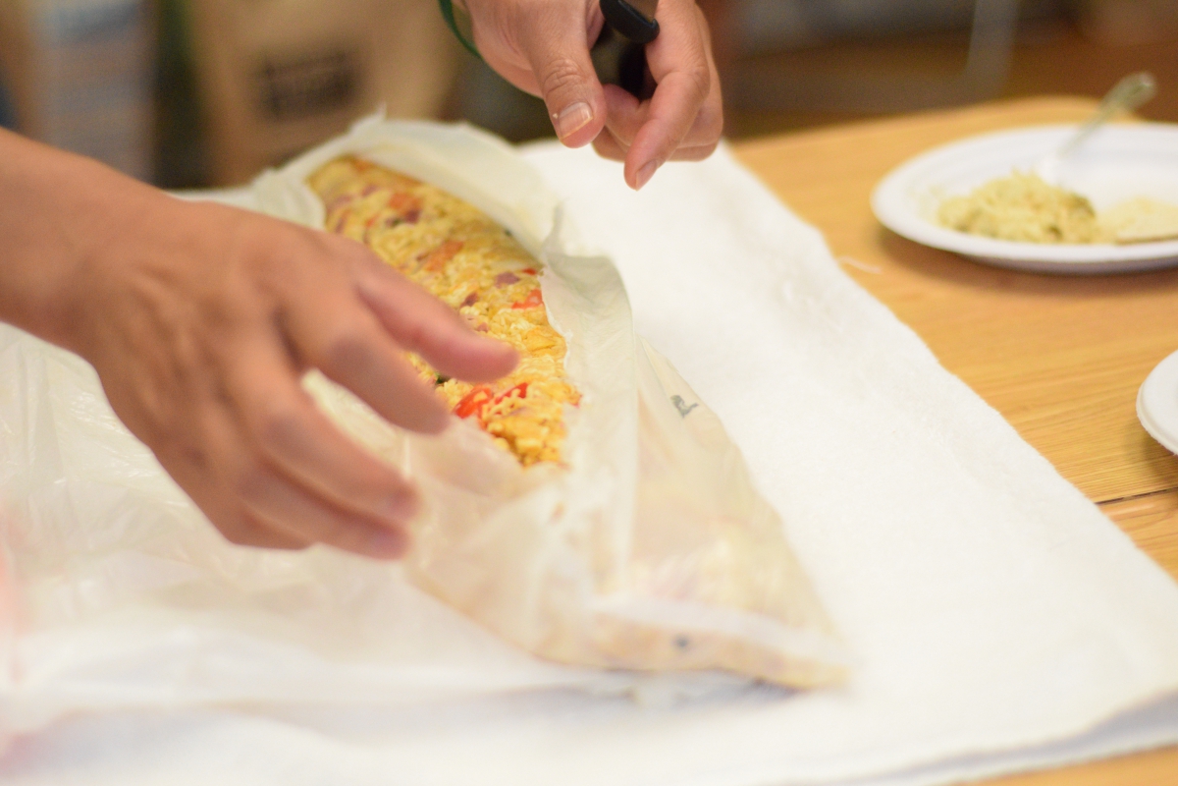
Comparing the white spoon at (1105, 111) with the wrapped food bundle at (558, 436), the nearer to the camera is the wrapped food bundle.
Going straight from the white spoon at (1105, 111) to the wrapped food bundle at (558, 436) covers fifty-one centimetres.
The real width of the wrapped food bundle at (558, 436) is roughly thirteen centimetres.
